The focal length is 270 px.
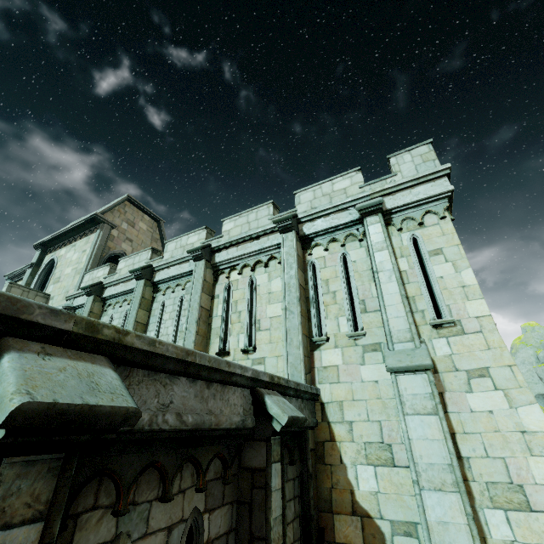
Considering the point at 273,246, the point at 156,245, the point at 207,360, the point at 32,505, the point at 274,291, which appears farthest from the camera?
the point at 156,245

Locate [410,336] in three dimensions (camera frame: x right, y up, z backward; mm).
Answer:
(3085, -1433, -6074)

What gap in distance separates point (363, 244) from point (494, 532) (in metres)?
6.23

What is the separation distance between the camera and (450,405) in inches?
213

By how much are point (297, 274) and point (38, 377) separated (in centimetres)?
666

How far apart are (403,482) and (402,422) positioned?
1123 mm

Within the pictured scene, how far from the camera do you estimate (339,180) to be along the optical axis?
30.1 feet

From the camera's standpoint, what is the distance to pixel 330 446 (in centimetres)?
602

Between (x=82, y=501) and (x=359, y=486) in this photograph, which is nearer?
(x=82, y=501)

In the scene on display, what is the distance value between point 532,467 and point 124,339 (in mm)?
6575

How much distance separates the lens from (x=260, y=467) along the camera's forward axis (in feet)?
12.5

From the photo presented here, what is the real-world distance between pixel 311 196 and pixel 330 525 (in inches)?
341

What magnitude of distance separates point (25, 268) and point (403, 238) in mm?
22942

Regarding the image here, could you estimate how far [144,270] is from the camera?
11.5 m

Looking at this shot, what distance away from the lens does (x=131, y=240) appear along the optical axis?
18.5 meters

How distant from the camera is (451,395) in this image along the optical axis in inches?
216

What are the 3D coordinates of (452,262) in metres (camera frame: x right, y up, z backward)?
(4.41, 0.24, -6.64)

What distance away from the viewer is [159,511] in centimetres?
276

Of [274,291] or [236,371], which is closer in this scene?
[236,371]

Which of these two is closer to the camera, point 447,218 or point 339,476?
point 339,476

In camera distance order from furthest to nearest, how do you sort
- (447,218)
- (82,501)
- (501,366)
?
(447,218) → (501,366) → (82,501)

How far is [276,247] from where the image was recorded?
30.5 feet

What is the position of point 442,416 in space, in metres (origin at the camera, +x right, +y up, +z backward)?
(3.12, -2.65, -4.98)
